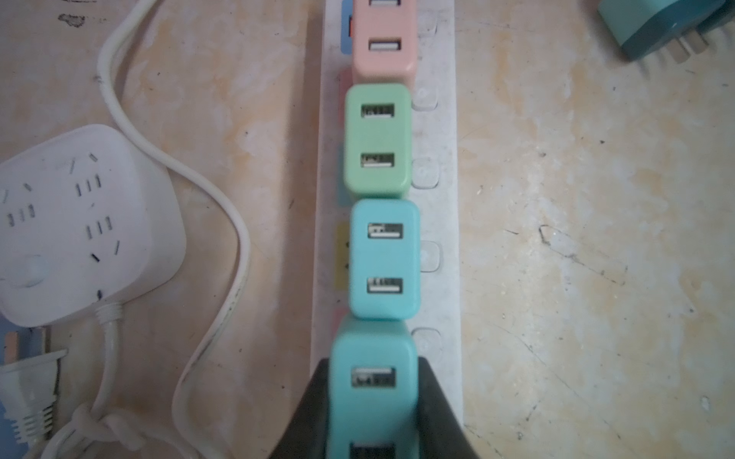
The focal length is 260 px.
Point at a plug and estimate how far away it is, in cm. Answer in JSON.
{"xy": [373, 359], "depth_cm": 7.3}
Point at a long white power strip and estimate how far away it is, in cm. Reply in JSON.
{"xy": [435, 324], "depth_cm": 13.3}
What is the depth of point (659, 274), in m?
0.158
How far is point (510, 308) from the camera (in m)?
0.160
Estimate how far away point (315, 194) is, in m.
0.173
